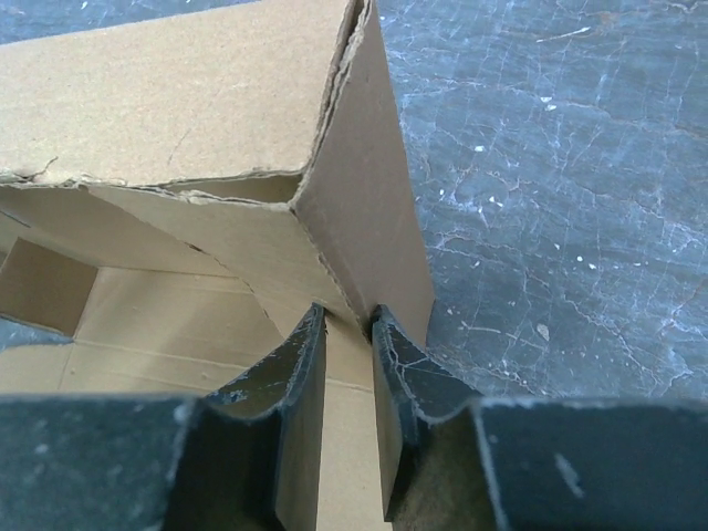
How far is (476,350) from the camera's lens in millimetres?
238

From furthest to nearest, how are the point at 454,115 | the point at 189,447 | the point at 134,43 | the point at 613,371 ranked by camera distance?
the point at 454,115
the point at 613,371
the point at 134,43
the point at 189,447

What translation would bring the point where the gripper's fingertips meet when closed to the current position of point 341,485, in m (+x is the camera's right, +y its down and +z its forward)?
(-0.005, 0.100, 0.081)

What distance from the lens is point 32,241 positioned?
26.9cm

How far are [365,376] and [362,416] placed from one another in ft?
0.108

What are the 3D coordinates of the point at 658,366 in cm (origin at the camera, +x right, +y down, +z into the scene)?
(15.1, 5.0, 21.2)

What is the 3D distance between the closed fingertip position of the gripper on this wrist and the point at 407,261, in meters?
0.044

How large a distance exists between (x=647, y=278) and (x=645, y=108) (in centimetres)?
10.8

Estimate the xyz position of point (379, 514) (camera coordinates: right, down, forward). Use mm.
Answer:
(13, 127, 220)

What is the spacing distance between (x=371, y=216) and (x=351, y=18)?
0.051m

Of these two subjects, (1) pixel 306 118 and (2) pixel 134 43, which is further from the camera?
(2) pixel 134 43

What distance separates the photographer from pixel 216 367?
0.913 ft

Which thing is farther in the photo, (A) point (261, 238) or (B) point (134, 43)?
(B) point (134, 43)

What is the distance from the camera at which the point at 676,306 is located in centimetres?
21.9

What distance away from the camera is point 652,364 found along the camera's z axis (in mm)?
213

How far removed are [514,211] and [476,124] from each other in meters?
0.069

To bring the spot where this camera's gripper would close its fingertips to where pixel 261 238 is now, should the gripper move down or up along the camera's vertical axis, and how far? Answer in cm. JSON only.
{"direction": "up", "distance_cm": 2.4}

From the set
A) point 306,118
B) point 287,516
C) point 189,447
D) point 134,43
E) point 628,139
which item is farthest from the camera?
point 628,139

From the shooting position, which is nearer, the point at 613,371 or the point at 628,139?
the point at 613,371

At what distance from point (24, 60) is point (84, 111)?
0.050 meters

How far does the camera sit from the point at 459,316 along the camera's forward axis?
247mm

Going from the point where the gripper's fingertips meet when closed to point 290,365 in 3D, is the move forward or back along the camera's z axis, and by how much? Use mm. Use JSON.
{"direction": "back", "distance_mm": 58}

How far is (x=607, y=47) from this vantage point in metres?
0.278

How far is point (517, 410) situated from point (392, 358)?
6.4 centimetres

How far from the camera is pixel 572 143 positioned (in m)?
0.263

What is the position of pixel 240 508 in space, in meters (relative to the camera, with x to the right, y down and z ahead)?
(-0.012, 0.025, 0.045)

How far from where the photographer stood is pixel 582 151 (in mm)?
259
